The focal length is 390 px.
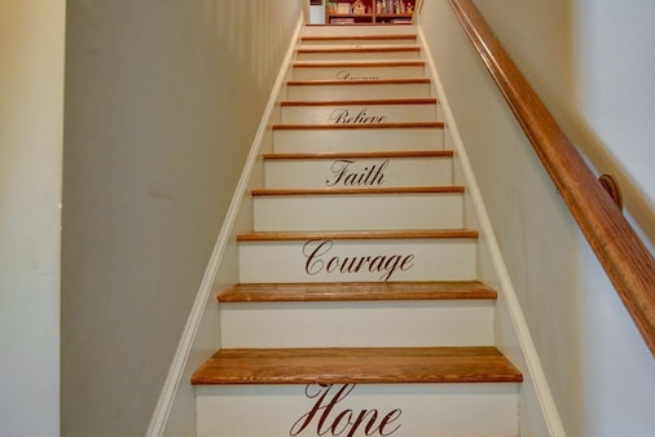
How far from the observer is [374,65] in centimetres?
253

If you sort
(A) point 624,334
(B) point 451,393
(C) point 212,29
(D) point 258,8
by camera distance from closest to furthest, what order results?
(A) point 624,334 → (B) point 451,393 → (C) point 212,29 → (D) point 258,8

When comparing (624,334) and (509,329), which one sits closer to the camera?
(624,334)

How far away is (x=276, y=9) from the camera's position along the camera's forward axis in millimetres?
2253

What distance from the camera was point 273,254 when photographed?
1438 mm

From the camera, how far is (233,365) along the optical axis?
44.5 inches

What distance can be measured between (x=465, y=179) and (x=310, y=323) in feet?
2.71

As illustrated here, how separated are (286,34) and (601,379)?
101 inches

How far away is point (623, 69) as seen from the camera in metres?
0.58

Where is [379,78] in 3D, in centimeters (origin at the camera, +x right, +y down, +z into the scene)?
(35, -94, 252)

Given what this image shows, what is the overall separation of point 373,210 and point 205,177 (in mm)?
677

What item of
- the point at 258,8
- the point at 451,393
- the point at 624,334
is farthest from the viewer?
the point at 258,8

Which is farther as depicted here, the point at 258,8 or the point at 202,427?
the point at 258,8

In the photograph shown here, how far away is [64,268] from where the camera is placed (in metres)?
0.64

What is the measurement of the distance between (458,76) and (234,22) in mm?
953

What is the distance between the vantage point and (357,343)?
1.21 m

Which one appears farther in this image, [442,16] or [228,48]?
[442,16]

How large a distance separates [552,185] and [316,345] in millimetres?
811

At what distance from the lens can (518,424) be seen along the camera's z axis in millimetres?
979

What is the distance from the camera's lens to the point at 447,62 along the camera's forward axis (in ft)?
6.24

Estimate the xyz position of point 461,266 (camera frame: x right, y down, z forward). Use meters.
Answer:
(0.48, 0.17, 1.37)

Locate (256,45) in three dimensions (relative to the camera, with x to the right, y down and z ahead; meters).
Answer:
(-0.32, -0.81, 1.81)

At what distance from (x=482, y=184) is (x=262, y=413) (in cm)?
99
